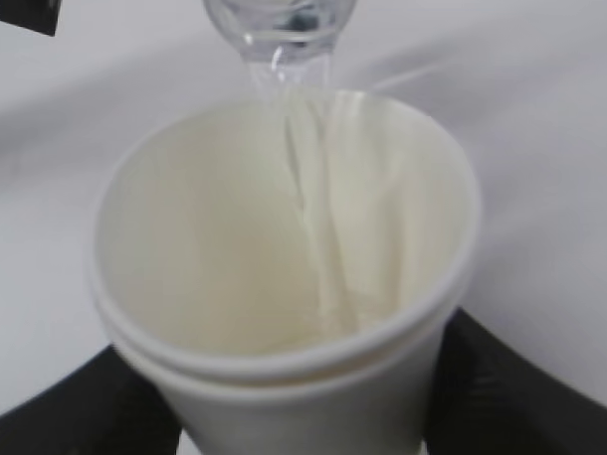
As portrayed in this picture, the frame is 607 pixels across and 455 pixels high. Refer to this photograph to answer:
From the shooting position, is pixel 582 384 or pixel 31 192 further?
pixel 31 192

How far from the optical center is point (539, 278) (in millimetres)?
200

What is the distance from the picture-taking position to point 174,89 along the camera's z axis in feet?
1.189

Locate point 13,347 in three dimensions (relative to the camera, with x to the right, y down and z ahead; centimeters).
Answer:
(-13.2, 5.5, 22.8)

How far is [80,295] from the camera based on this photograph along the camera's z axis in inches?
9.49

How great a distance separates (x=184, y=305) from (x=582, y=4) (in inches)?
14.09

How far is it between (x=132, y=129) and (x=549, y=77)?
0.268 metres

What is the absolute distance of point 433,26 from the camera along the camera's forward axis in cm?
35.3

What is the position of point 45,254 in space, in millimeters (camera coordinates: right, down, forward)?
(-139, 15, 266)

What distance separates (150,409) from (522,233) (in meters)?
0.181

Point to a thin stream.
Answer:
(308, 188)

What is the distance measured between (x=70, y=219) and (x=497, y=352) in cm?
25.9

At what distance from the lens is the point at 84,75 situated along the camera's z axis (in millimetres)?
407

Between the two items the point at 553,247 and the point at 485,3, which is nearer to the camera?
the point at 553,247

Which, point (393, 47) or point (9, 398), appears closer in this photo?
point (9, 398)

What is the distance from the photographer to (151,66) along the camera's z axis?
397mm

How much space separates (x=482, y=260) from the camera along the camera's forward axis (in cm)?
21.0

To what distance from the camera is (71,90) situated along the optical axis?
0.391m
